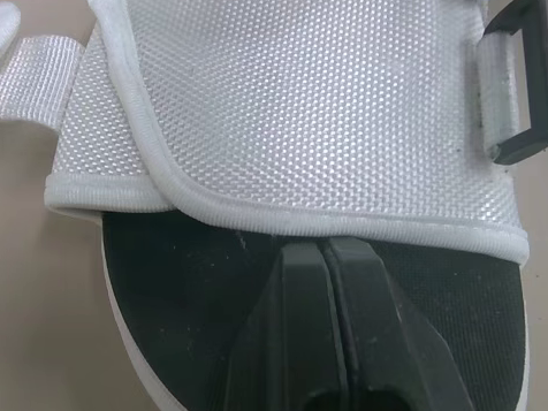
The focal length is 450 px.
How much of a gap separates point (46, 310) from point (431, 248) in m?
0.097

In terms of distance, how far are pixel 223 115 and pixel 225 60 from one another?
16mm

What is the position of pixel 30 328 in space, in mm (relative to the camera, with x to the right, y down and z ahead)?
(-62, 31, 113)

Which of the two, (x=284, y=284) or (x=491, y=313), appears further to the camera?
(x=491, y=313)

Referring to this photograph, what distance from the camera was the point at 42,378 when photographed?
4.14 inches

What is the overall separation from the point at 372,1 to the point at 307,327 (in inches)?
3.56

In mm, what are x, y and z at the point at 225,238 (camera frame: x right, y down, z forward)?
(-11, 8, 103)

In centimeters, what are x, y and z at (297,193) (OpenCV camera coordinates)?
(0.5, -0.2, 9.4)

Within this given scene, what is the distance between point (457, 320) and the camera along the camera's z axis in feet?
0.314

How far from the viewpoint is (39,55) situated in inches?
4.64

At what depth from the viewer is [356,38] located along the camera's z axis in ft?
0.356

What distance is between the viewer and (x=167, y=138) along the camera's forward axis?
100 millimetres

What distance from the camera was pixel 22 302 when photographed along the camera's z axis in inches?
4.61

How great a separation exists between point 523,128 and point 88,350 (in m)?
0.112

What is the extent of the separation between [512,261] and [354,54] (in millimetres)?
60

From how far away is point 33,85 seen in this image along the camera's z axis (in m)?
0.114

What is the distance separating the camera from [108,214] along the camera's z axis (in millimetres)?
111

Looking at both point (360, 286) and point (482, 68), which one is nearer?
point (360, 286)

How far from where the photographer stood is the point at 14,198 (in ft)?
0.446

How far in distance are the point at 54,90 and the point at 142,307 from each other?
5.9cm
